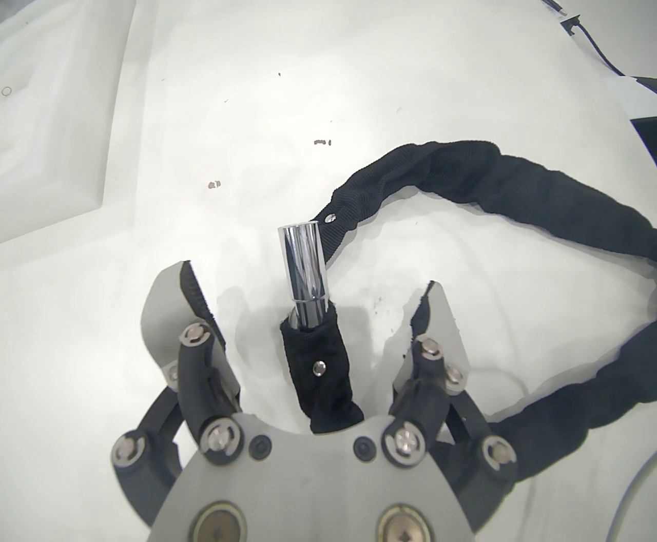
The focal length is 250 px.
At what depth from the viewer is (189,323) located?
0.279 ft

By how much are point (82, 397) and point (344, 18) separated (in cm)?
34.7

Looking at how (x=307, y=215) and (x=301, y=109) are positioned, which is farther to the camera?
(x=301, y=109)

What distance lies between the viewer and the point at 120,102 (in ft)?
0.692

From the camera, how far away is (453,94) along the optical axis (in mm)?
160

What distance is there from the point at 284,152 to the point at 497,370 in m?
0.181

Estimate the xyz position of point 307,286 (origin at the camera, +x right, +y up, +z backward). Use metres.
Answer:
(-0.003, -0.005, -0.108)

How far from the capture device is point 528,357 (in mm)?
117

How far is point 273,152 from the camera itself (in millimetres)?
170

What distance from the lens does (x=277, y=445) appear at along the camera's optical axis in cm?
5.9

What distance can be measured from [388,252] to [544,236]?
87 millimetres

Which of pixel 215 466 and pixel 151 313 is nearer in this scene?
pixel 215 466

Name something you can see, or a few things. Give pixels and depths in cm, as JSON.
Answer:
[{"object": "counter", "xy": [411, 103], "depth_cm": 16.3}]

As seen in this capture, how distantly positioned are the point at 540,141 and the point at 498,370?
142 mm

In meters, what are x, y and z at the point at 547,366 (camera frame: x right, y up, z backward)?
(0.116, -0.045, -0.115)

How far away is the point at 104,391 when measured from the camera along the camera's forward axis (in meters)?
0.148

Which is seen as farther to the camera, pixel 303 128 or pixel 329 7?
pixel 329 7

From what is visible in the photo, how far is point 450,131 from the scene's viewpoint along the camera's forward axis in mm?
153
